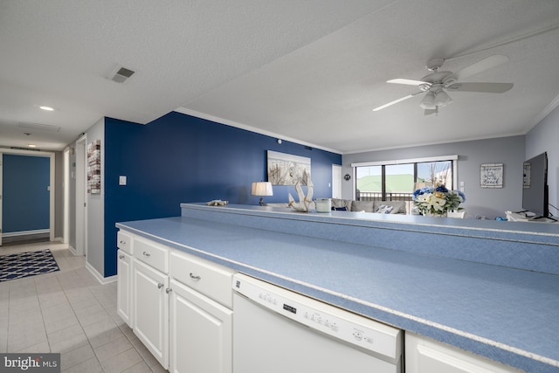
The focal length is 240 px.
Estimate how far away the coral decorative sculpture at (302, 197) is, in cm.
169.0
